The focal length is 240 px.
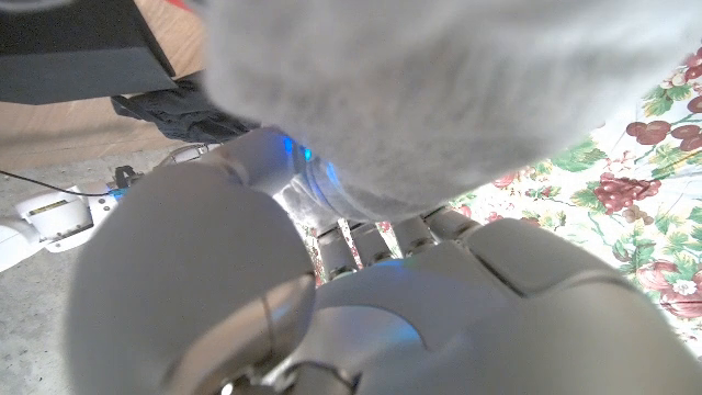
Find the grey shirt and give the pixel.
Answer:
(439,88)

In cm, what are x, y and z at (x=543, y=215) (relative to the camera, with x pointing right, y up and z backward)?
(46.7, -1.3, -59.3)

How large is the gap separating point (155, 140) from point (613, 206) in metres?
1.13

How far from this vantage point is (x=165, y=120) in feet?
1.14

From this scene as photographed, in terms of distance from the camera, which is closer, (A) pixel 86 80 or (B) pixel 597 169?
(A) pixel 86 80

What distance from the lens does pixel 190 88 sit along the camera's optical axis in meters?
0.31

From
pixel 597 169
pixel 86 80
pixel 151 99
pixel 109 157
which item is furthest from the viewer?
pixel 109 157

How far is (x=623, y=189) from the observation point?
49.9 cm

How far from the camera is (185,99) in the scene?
0.32 meters

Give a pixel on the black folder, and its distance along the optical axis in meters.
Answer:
(77,49), 0.193 meters

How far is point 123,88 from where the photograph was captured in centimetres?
25.9

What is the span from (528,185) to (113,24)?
0.75 meters

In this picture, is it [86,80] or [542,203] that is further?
[542,203]

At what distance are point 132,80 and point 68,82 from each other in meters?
0.05

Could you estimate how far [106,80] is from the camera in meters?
0.24

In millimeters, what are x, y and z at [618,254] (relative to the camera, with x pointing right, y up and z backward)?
(576, -88, -527)

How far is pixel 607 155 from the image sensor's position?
0.50 meters

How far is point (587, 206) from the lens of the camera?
21.24 inches

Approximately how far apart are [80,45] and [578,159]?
78.4 centimetres
